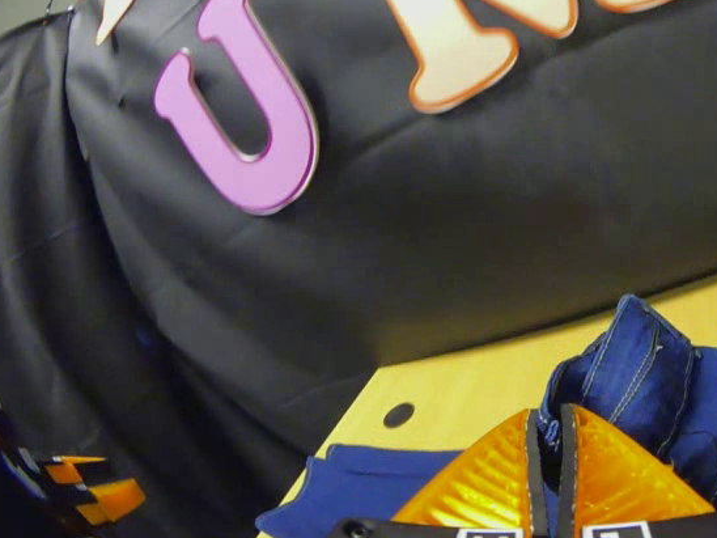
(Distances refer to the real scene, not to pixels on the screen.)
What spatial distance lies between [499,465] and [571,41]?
0.36 m

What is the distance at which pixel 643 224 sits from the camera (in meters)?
0.33

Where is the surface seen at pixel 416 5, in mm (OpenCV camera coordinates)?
(28, -284, 335)

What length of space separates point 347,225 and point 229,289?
31.7 centimetres

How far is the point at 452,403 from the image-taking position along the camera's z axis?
488 mm

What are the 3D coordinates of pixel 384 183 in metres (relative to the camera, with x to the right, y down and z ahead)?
(0.025, -0.102, 0.445)

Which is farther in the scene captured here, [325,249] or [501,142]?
[325,249]

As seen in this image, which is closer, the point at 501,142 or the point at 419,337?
the point at 501,142

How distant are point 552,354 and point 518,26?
0.40 m

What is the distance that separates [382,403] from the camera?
24.31 inches

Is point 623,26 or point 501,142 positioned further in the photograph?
point 501,142

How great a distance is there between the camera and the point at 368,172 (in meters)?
0.45

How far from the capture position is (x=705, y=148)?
0.848 feet

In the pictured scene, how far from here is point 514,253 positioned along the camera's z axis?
0.42 m

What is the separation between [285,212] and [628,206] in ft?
1.34

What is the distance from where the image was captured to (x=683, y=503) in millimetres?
60

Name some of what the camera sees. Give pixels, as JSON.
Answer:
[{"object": "waistband", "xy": [632, 365]}]

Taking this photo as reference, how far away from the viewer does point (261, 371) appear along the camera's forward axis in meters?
0.82
